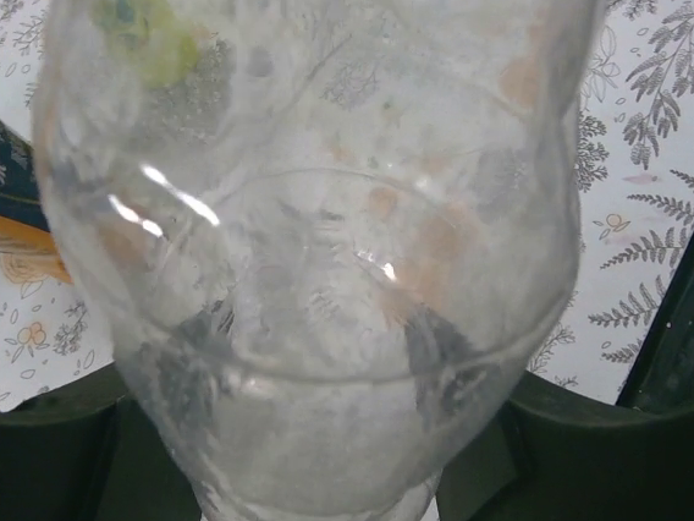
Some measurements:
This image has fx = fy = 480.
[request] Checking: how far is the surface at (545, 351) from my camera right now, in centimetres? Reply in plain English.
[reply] Along the camera's viewing axis, the surface at (545, 351) is 25.5 cm out.
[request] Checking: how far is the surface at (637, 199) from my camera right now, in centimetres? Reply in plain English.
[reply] Along the camera's viewing axis, the surface at (637, 199) is 26.9 cm out.
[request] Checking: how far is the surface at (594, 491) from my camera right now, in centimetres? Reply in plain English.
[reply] Along the camera's viewing axis, the surface at (594, 491) is 5.6 cm out.
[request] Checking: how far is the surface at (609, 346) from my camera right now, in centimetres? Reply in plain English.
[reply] Along the camera's viewing axis, the surface at (609, 346) is 25.4 cm out.
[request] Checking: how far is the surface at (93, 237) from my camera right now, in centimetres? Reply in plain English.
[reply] Along the camera's viewing axis, the surface at (93, 237) is 28.1 cm out.
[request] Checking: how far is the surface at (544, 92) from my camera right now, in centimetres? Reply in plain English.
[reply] Along the camera's viewing axis, the surface at (544, 92) is 30.6 cm out.
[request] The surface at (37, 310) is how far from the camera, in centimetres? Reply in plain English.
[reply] Looking through the camera, the surface at (37, 310) is about 27.9 cm away.
